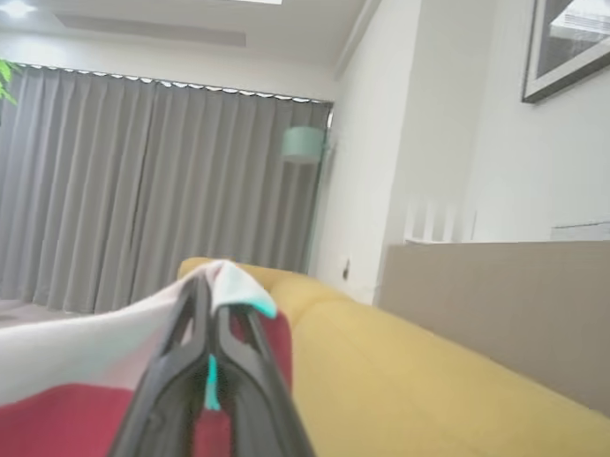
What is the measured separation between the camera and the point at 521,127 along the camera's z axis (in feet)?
5.100

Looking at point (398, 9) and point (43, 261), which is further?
point (43, 261)

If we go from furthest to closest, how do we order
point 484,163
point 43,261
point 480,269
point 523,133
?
point 43,261, point 484,163, point 523,133, point 480,269

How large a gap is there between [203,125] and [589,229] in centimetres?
334.3

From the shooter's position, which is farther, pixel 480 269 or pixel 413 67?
pixel 413 67

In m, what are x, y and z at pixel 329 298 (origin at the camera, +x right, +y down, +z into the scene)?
(0.079, 0.238, 1.510)

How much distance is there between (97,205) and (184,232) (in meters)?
0.820

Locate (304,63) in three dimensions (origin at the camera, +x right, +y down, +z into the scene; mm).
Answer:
(-23, -1415, 3887)

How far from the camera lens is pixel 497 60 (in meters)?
1.802

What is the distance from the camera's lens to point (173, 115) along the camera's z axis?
12.238 feet

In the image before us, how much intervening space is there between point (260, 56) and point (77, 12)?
1.562m

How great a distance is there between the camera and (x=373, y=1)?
2698 mm

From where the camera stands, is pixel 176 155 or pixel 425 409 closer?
pixel 425 409

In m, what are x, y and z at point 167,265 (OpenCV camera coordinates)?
(-1.186, 0.315, 3.635)

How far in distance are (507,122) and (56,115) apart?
3512 mm

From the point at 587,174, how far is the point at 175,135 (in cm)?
315.6

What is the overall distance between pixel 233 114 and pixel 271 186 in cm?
71.8

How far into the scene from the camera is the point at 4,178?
11.399 ft

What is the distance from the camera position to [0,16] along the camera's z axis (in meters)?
3.391

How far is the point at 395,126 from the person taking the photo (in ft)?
6.299

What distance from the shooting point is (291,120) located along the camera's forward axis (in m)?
3.884

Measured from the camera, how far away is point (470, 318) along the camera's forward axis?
105.8 cm

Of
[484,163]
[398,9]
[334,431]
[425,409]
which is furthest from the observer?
[398,9]
